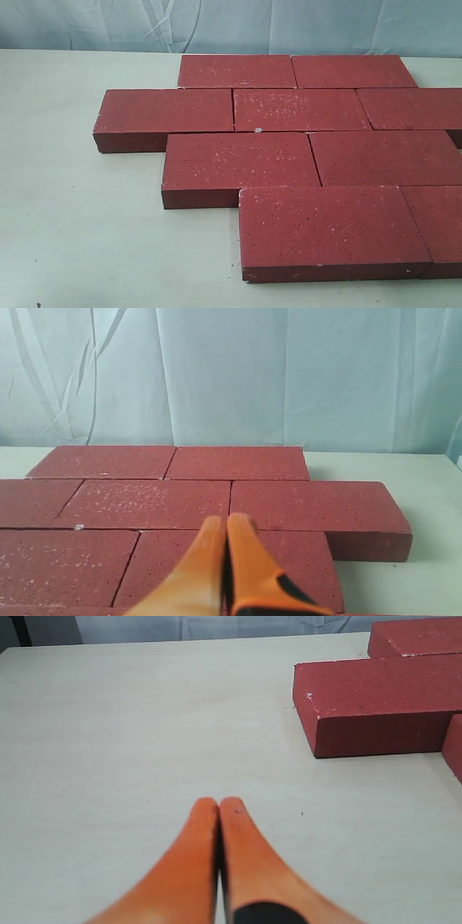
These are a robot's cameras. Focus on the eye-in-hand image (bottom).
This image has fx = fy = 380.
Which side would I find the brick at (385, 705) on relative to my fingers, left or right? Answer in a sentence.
With respect to the fingers, the brick at (385, 705) is located on the right.

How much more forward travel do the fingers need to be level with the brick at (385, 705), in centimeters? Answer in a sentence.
Ignoring sideways offset, the brick at (385, 705) is ahead of the fingertips along the approach axis by 25.1 cm.

